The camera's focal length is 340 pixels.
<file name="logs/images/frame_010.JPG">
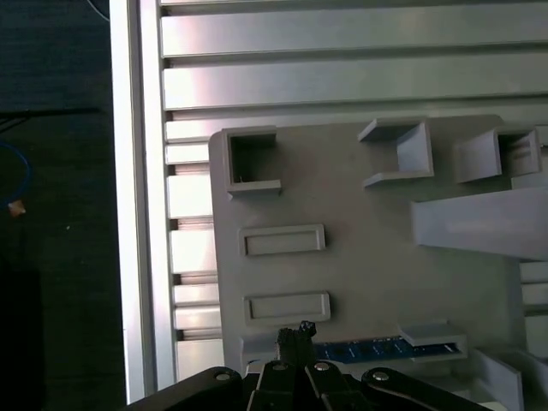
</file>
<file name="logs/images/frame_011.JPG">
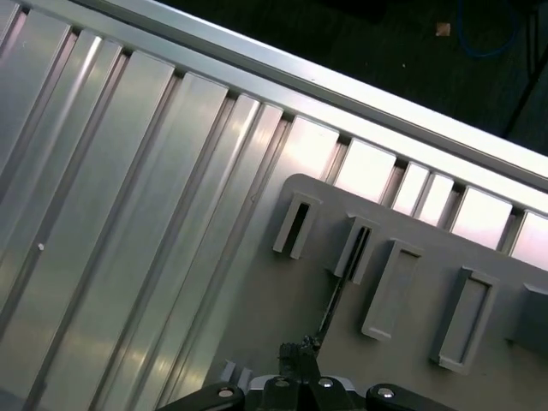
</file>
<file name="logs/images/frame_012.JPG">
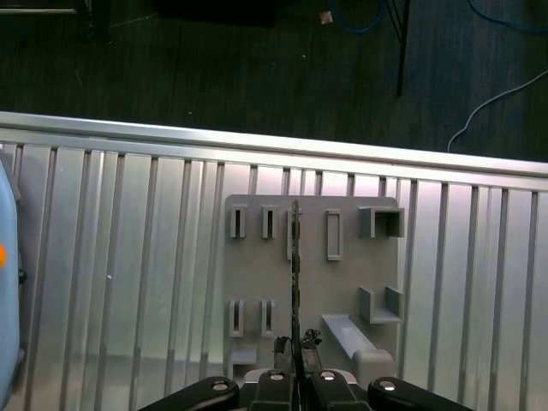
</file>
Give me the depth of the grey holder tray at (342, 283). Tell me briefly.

40.3 centimetres.

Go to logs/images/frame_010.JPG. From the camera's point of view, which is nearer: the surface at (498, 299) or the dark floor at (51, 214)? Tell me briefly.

It's the surface at (498, 299).

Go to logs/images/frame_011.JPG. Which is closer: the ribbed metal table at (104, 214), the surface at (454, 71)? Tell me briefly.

Going with the ribbed metal table at (104, 214).

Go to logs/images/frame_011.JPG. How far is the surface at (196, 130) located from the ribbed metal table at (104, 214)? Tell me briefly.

Estimated: 8.0 centimetres.

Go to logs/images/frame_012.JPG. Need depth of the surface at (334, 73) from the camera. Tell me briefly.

Around 124.7 centimetres.

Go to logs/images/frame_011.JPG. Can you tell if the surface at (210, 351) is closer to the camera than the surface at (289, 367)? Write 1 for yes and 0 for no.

0

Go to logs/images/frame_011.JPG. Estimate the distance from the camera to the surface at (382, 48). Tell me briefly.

Estimated at 104.4 centimetres.

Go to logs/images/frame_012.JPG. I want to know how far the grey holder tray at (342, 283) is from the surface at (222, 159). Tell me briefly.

Roughly 20.6 centimetres.

